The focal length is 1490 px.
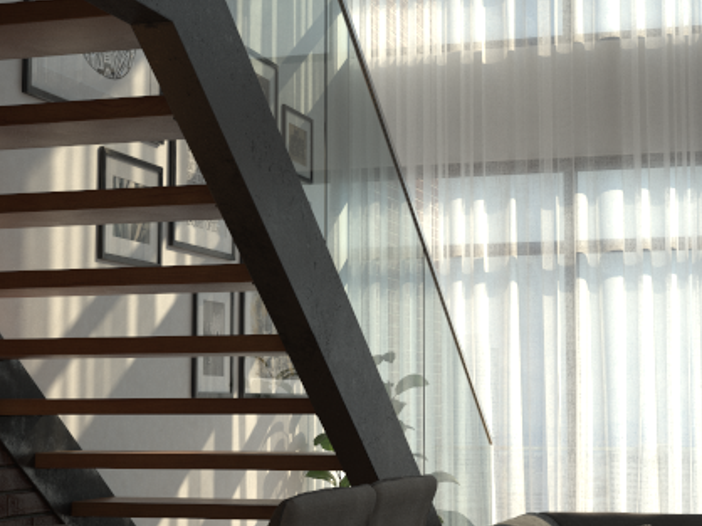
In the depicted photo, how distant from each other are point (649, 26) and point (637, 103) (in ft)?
1.30

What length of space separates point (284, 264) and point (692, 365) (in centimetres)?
417

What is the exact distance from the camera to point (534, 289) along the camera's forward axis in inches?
304

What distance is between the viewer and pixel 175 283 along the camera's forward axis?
397 cm

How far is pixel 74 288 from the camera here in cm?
411

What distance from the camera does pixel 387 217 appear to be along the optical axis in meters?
4.81

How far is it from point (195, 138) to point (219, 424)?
10.2ft

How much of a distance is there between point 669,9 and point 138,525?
393 cm

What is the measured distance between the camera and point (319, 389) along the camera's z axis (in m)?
4.16

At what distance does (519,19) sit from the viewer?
7.73m

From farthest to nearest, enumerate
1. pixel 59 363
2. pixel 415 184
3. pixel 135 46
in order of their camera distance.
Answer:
pixel 415 184
pixel 59 363
pixel 135 46

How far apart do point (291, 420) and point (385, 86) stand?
1.91m

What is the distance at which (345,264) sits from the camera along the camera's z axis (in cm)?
438

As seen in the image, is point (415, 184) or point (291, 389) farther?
point (415, 184)

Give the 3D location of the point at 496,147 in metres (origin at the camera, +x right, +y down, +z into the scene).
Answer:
(0.75, -0.60, 7.70)

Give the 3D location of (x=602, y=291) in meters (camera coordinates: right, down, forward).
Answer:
(1.28, 0.15, 7.58)

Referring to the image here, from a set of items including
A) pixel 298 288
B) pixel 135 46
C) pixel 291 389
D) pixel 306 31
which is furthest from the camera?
pixel 291 389

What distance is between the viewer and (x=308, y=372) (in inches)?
162

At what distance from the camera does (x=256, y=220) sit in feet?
11.9

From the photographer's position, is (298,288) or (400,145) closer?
(298,288)

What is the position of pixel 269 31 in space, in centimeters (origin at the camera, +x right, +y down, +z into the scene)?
(-21, -60, 385)

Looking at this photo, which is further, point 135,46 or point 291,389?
point 291,389

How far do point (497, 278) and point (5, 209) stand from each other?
414cm
